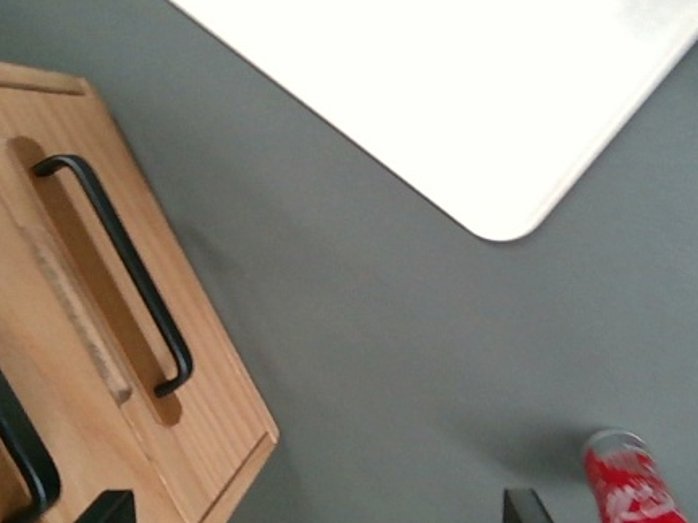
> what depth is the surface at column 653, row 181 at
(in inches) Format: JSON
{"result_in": 17.9}
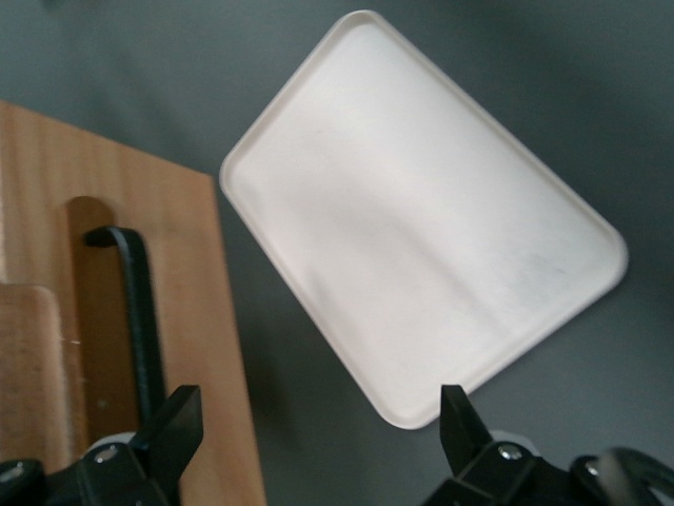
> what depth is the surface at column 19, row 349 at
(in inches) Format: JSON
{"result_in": 8.0}
